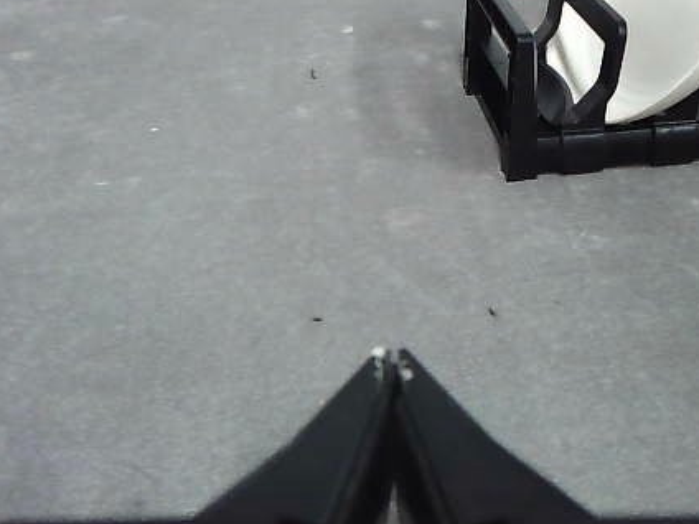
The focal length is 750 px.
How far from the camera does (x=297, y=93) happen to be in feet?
1.52

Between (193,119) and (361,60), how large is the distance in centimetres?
12.6

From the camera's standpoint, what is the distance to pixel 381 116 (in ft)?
1.43

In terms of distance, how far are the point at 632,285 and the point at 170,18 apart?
418 millimetres

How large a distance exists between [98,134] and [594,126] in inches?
10.81

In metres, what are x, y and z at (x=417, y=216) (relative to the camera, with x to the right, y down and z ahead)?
(0.033, -0.022, 0.354)

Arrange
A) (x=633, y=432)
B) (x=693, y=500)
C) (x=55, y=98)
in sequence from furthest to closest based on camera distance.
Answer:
(x=55, y=98) → (x=633, y=432) → (x=693, y=500)

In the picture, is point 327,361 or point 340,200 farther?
point 340,200

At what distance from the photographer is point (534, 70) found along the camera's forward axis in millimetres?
345

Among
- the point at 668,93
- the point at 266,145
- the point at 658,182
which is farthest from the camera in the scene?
the point at 266,145

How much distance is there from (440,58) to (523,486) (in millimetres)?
444

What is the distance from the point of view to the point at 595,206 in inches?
13.86

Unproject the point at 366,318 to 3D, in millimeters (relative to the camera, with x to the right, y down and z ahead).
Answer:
(7, 23, 302)

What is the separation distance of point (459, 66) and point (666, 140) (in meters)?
0.16

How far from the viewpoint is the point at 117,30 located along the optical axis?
56.0cm

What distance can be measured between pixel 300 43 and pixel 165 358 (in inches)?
11.90

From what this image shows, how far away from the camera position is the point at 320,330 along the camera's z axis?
29.9 centimetres

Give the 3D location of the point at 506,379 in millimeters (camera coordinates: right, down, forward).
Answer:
(57, 43, 272)

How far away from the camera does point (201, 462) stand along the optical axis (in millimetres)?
255

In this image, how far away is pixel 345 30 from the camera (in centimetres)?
54.0

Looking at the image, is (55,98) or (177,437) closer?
(177,437)

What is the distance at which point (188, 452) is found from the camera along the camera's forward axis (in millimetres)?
258

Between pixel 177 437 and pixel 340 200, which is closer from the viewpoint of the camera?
pixel 177 437
